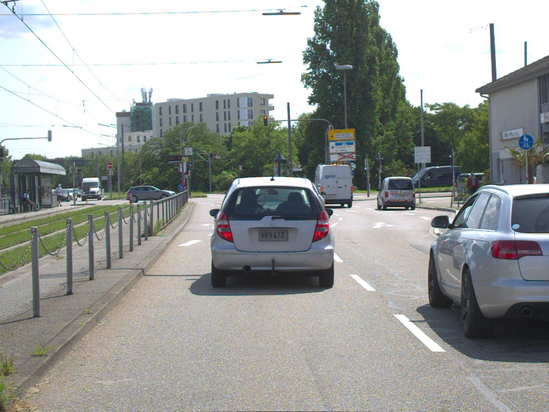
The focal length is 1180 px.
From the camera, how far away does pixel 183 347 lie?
10.7 metres

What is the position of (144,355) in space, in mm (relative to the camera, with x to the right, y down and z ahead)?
(-1109, 1271, 10082)

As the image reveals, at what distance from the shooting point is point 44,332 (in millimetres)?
10753

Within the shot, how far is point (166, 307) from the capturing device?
1413cm

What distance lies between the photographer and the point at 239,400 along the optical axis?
806 cm

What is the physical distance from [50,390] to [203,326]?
390 centimetres

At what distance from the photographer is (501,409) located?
305 inches

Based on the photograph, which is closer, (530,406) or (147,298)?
(530,406)

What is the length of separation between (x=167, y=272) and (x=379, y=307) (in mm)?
6007

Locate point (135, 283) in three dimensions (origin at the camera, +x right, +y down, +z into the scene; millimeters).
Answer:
(-1914, 1055, 16165)

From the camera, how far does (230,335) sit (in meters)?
11.4

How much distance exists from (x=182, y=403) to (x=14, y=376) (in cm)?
129

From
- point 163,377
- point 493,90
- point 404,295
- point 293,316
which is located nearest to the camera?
point 163,377

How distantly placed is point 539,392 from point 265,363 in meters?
2.34

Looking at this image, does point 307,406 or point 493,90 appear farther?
point 493,90

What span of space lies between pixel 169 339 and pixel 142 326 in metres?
1.08

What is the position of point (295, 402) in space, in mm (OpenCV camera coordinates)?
(142, 1332, 8015)

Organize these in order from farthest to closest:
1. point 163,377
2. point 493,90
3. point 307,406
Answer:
point 493,90 > point 163,377 > point 307,406

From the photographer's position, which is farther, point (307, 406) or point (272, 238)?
point (272, 238)

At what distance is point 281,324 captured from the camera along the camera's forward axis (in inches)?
486

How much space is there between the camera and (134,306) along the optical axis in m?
14.0

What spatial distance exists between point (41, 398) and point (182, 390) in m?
1.00

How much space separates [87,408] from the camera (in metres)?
7.81
